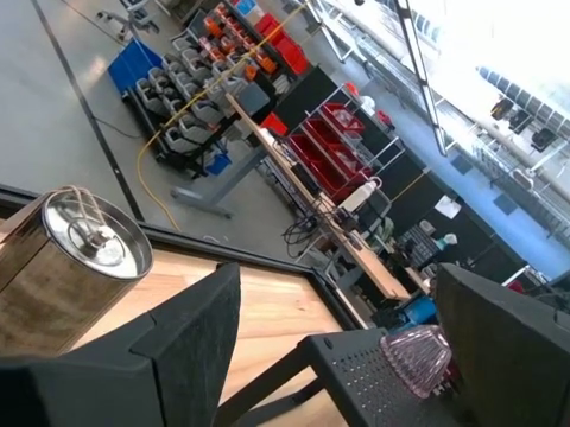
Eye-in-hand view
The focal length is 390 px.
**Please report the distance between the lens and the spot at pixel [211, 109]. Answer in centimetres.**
Somewhere near 366.6 cm.

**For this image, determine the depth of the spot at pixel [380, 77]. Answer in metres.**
It's 5.138 m away.

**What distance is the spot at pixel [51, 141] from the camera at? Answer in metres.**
Somewhere near 2.519 m.

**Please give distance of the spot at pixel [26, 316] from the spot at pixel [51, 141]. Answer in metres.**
2.692 m or so.

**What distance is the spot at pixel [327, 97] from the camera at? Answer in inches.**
Maybe 181.0 in.

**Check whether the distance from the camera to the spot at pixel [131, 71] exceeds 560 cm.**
No

